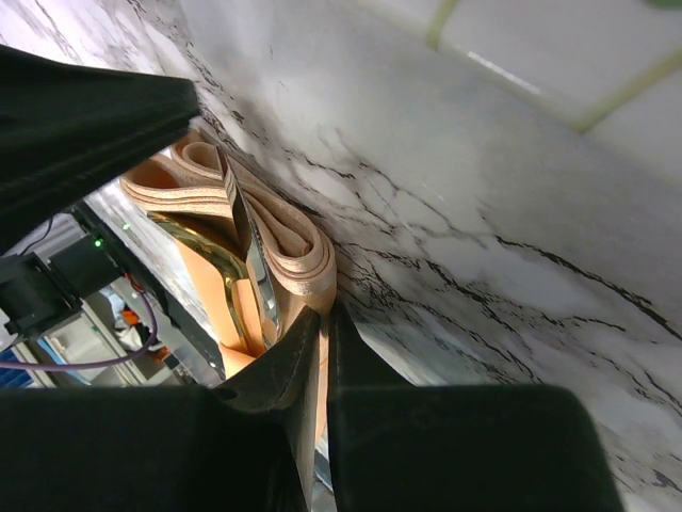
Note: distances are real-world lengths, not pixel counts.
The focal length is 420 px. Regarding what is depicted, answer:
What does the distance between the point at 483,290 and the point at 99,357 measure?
95.88 inches

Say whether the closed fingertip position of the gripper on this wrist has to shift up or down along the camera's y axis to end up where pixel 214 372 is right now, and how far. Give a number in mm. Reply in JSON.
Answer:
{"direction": "down", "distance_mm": 133}

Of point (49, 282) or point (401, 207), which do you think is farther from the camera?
point (49, 282)

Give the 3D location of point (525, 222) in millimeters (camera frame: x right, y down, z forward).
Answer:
(32, -6, 72)

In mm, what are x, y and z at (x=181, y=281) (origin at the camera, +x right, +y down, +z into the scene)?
(-131, 18, 336)

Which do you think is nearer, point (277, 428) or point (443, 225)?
point (277, 428)

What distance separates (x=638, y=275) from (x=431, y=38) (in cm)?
4.8

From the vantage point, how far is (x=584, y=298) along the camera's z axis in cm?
7.3

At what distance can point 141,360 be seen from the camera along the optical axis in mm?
2128

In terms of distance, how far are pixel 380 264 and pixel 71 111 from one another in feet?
0.253

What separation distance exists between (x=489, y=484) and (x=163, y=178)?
13.5 centimetres

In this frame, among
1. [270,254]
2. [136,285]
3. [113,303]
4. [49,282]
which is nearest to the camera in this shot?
[270,254]

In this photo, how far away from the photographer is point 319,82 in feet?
0.287

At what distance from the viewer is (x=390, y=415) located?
1.27 inches

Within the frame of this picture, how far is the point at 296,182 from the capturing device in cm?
11.8

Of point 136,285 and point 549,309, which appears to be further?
point 136,285

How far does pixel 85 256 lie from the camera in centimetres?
47.3

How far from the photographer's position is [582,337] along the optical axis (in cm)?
7.9

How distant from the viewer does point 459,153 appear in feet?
0.241

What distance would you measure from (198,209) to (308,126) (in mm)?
55

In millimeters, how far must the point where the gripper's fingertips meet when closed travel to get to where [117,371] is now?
2329

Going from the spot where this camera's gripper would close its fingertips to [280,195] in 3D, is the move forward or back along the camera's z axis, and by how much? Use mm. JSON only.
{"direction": "back", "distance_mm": 19}

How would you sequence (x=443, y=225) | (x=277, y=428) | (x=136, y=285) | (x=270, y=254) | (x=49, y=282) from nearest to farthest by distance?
1. (x=277, y=428)
2. (x=443, y=225)
3. (x=270, y=254)
4. (x=49, y=282)
5. (x=136, y=285)

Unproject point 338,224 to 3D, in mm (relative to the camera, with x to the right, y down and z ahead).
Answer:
(-2, -9, 116)

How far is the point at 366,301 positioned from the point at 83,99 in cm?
9.0

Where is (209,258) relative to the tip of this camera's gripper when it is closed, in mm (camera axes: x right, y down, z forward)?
(-50, -19, 24)

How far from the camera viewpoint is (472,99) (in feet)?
0.215
